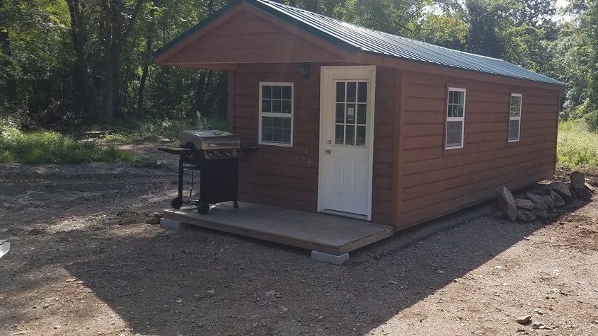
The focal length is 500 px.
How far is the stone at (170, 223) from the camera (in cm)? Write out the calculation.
Edges: (160, 221), (181, 226)
True size ≈ 30.1 cm
Apparent size = √((181 - 160)² + (226 - 221)²) = 22 px
Depth = focal length · true size / apparent size = 500 · 30.1 / 22 = 684.1 cm
